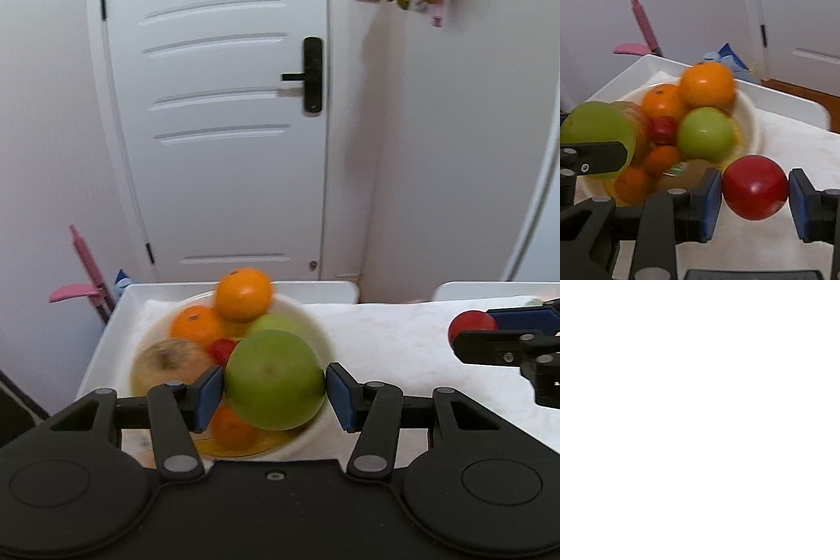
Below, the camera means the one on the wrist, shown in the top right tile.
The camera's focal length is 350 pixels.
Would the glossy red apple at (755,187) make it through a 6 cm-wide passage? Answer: yes
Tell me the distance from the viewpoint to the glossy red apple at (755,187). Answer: 13.5 cm
